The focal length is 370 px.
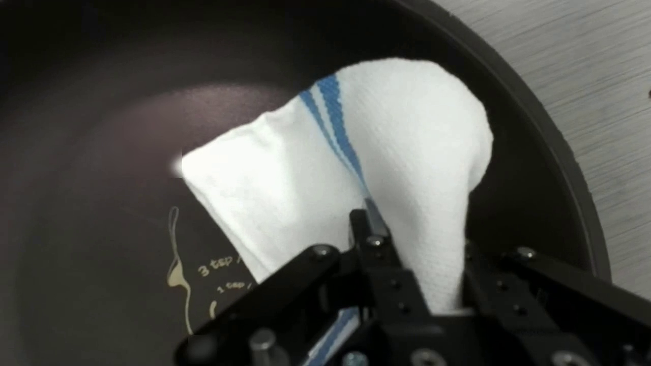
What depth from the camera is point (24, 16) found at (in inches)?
5.48

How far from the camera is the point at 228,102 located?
7.36 inches

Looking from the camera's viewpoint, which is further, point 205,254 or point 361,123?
point 205,254

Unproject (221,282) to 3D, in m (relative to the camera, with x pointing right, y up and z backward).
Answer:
(-0.055, -0.053, -0.199)

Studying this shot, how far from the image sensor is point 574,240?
0.153m

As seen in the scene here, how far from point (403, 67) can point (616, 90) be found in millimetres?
143

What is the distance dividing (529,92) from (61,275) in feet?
0.778

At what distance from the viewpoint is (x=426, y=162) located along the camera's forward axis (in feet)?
0.405

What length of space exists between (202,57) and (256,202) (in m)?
0.074

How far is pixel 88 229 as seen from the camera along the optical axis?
7.61 inches

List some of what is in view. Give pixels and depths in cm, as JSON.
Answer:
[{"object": "pan floor", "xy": [102, 229], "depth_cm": 19.4}]

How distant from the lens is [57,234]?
193 millimetres

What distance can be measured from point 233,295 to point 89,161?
10.0 centimetres

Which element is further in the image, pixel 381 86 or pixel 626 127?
pixel 626 127

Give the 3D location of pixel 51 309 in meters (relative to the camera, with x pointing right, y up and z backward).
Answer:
(-0.145, -0.067, -0.198)

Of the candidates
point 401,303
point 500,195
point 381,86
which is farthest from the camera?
point 500,195

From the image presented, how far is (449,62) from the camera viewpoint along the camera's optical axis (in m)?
0.144

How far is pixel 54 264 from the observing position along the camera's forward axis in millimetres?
195
